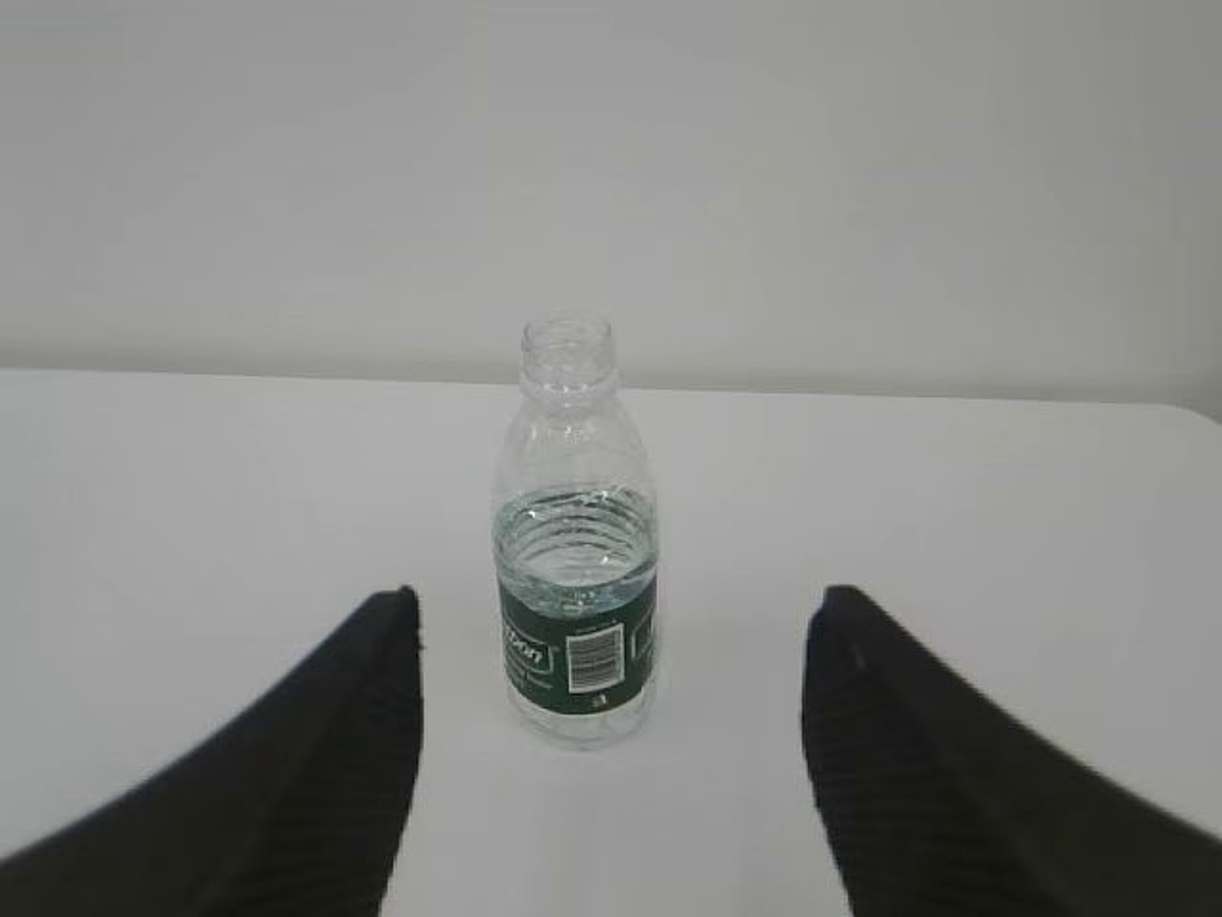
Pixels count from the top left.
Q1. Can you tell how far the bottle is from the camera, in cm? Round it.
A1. 32 cm.

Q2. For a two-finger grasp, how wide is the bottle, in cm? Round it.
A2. 6 cm.

